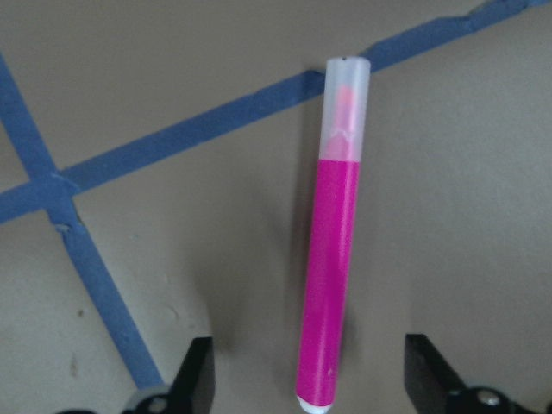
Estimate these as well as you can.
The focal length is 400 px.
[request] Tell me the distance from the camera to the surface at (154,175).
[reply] 144 mm
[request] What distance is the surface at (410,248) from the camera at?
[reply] 159 mm
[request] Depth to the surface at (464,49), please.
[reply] 151 mm
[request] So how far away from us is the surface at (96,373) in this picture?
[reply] 152 mm
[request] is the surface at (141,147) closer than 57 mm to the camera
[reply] No
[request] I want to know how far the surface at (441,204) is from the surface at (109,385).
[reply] 146 mm
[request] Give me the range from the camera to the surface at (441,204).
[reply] 158 mm
